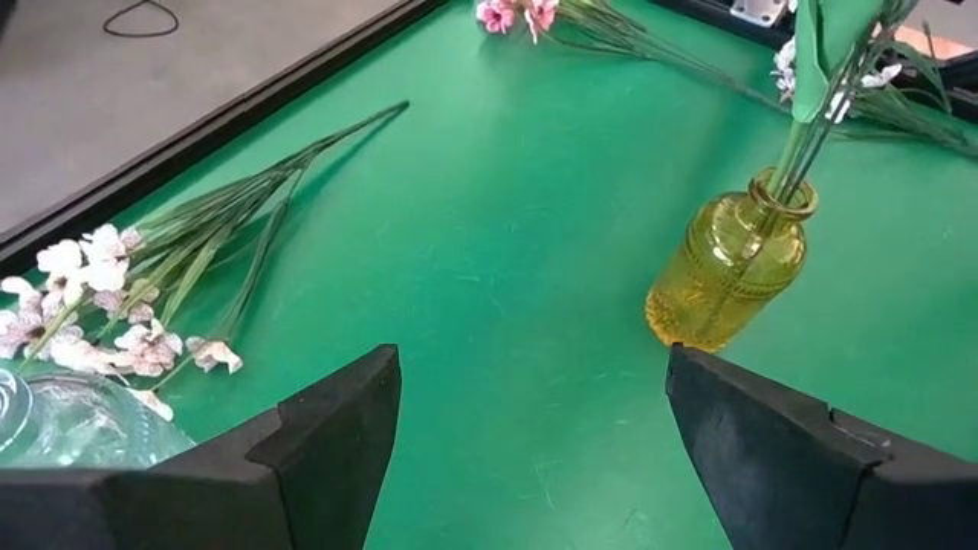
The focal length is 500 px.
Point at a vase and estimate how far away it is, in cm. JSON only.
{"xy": [735, 265], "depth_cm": 25.9}
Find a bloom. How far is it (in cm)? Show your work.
Location: (211, 352)
Edge pixels: (189, 352), (242, 362)
Span in pixels = sqrt((242 - 189)^2 + (362 - 352)^2) = 54 px
Real span ≈ 3.1 cm
Distance = focal length * real span / span in pixels = 500 * 3.1 / 54 = 28.7 cm
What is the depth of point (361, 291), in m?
0.333
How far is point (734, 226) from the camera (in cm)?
25.9
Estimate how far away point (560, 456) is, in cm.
27.8
